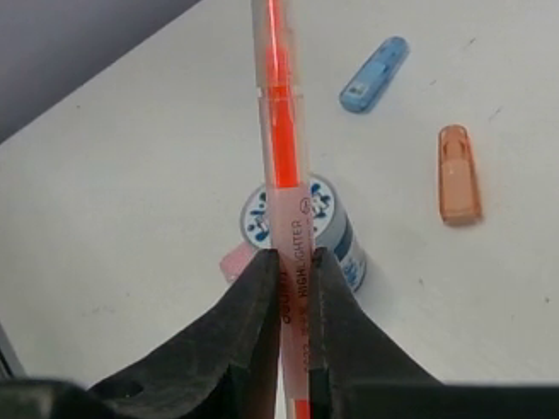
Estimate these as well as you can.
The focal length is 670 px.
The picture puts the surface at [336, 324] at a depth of 0.099 m.
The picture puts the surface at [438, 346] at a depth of 0.396 m.
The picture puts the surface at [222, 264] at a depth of 0.480 m.
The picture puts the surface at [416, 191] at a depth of 0.471 m.
